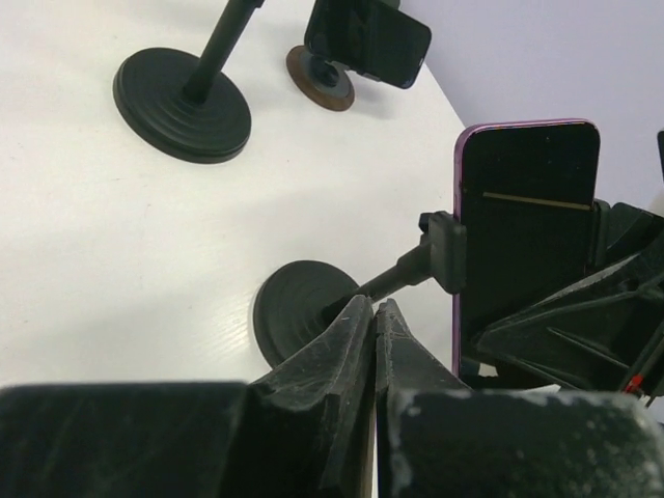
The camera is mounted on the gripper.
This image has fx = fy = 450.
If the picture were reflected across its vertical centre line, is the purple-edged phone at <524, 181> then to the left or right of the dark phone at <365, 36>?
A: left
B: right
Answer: A
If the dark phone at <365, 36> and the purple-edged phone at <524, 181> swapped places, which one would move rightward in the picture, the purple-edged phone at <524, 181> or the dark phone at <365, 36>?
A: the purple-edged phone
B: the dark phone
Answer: B
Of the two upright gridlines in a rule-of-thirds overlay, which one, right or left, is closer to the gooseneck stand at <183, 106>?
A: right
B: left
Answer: B
